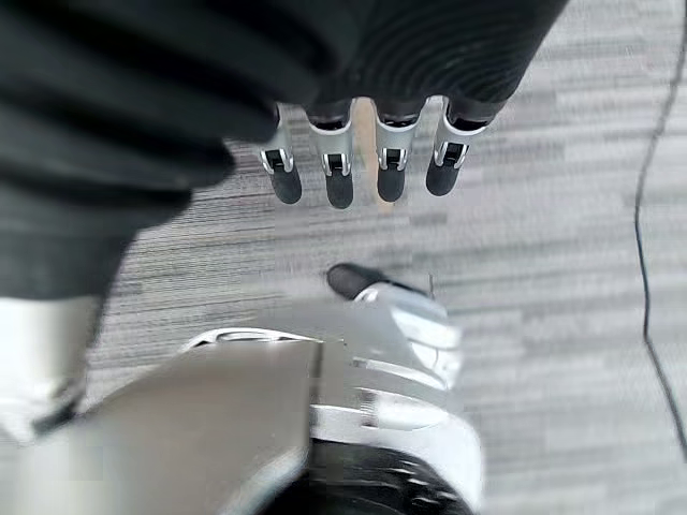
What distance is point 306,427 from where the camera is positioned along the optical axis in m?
0.105

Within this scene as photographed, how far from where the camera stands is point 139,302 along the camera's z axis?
0.577 meters

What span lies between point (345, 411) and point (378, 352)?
7.5 centimetres

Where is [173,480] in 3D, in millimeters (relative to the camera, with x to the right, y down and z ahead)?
(-28, 38, 62)

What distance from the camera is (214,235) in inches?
22.45

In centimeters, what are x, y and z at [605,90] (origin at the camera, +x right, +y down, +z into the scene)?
(44.2, -29.1, 53.5)

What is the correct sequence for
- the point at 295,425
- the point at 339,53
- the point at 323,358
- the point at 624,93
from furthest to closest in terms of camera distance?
the point at 624,93, the point at 323,358, the point at 295,425, the point at 339,53

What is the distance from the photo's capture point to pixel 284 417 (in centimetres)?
10.4

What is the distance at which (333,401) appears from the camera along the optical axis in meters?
0.116

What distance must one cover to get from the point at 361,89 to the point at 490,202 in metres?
0.551

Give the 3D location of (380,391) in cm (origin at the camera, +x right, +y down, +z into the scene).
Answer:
(1.9, 4.2, 12.2)

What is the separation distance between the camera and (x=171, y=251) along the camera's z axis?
0.574 m

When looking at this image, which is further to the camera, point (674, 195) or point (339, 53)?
point (674, 195)

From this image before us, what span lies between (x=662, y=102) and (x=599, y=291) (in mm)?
317

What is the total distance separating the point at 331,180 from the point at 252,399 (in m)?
0.118

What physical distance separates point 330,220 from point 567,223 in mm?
382

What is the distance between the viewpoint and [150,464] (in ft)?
0.211

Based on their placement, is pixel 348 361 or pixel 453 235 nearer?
pixel 348 361

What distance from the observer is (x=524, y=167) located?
0.546m

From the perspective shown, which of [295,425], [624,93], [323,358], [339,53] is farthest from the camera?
[624,93]

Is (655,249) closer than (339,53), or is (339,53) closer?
(339,53)

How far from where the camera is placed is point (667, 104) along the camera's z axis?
1.741 ft

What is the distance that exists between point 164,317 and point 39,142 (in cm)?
59.1
